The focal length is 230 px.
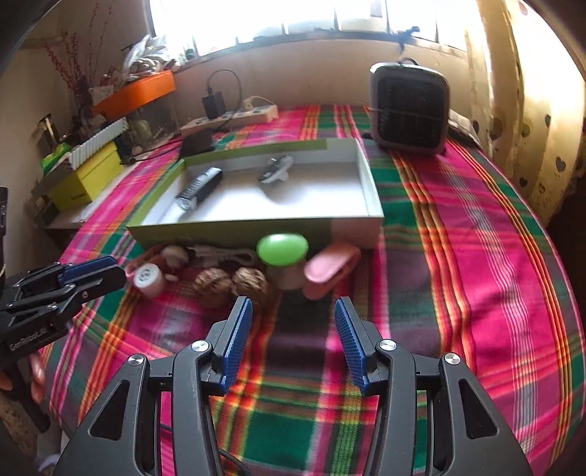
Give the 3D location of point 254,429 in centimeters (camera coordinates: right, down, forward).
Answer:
(-2.1, 10.8, 9.9)

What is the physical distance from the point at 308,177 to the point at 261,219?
0.120 metres

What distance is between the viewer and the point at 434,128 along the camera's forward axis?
0.231 m

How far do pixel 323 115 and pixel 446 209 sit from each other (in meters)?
0.368

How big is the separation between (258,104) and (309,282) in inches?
21.75

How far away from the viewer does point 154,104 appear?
0.483 meters

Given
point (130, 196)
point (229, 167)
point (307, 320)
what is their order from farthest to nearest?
point (130, 196)
point (229, 167)
point (307, 320)

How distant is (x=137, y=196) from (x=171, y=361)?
1.152ft

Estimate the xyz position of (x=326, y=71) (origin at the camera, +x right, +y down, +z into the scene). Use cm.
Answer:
(9.4, -46.6, 46.5)

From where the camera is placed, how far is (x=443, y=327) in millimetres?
121

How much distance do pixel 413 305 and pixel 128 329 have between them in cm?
23.4

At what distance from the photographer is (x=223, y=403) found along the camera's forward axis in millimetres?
111

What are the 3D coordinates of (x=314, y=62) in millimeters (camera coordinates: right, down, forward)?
(63, -489, 451)

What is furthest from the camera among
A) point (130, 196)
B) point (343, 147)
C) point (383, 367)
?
point (130, 196)

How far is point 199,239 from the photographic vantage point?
191 mm

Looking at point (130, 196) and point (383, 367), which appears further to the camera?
point (130, 196)

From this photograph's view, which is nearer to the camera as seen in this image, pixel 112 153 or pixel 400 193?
pixel 400 193

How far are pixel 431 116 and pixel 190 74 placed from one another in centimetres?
68.1

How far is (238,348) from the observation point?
88 mm

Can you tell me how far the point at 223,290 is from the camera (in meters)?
0.149

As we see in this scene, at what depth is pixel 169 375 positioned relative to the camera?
64 millimetres

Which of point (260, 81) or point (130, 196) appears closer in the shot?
point (130, 196)

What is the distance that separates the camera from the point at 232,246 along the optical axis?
191mm
